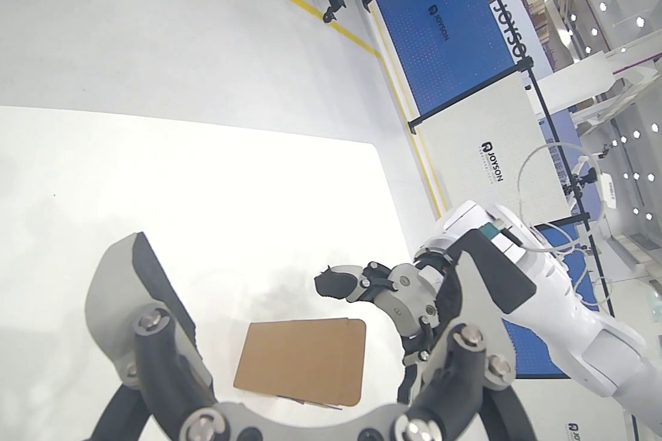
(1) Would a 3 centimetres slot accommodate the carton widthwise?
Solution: nope
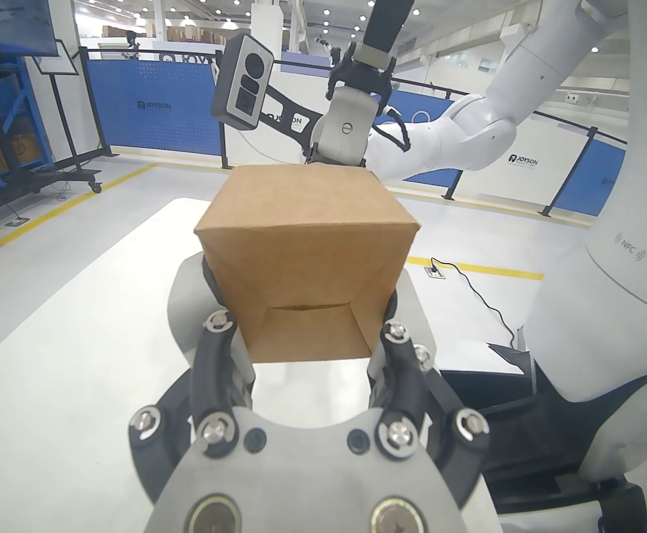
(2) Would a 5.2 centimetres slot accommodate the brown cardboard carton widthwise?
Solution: nope
